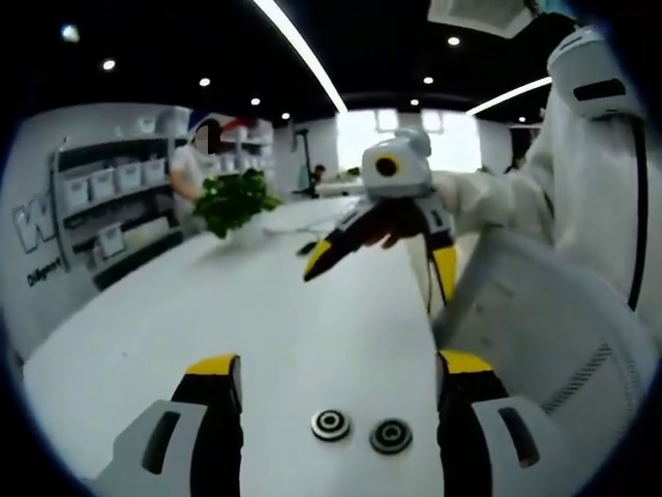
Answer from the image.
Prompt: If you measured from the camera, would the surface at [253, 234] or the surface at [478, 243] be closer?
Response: surface at [478, 243]

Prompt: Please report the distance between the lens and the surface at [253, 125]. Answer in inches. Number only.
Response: 135.9

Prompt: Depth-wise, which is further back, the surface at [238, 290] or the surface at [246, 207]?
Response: surface at [246, 207]

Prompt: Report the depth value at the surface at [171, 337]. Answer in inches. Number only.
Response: 13.5

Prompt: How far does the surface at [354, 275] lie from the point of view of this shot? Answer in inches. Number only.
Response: 21.4

